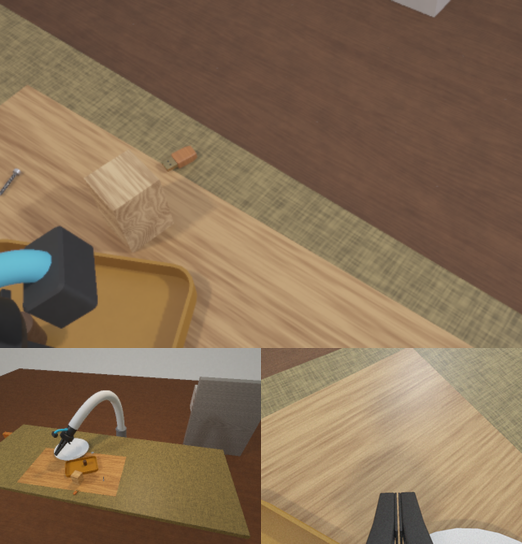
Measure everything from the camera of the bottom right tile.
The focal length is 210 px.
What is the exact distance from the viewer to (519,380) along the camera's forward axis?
32.4 cm

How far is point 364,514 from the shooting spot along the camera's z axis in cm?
22.0

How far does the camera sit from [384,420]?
10.62 inches

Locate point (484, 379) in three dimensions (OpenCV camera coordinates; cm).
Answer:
(13.9, -9.9, 31.8)

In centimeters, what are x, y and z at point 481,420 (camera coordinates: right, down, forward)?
(12.0, -3.3, 28.5)

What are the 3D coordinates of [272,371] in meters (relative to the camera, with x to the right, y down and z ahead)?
(-0.716, -0.447, 1.289)

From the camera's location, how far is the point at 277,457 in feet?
0.772

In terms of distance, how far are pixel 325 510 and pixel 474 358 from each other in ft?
1.005

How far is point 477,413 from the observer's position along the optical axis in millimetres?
289

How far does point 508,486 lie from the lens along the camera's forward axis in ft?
0.818

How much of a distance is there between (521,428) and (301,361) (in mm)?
1388

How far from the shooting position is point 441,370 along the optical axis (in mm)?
316

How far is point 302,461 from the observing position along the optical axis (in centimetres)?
23.6

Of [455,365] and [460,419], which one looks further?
[455,365]

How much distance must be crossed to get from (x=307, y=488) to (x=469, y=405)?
230mm

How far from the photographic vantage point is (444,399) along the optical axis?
0.963 feet

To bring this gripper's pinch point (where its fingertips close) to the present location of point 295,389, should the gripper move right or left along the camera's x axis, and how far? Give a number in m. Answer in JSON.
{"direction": "left", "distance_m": 0.127}

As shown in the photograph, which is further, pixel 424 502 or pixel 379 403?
pixel 379 403

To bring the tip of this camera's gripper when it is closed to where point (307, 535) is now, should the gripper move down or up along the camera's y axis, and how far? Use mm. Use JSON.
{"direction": "down", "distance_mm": 51}

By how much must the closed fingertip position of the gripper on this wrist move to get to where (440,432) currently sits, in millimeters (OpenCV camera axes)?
(58, -52, 131)

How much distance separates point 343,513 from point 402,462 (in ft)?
0.281

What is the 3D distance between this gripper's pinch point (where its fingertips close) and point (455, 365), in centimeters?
25.9

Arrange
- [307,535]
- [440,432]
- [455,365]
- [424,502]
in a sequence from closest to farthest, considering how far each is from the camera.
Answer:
[307,535]
[424,502]
[440,432]
[455,365]

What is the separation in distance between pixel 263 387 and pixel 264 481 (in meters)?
0.126

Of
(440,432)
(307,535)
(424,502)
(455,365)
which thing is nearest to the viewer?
(307,535)

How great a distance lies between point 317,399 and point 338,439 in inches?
2.53

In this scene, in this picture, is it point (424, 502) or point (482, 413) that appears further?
point (482, 413)
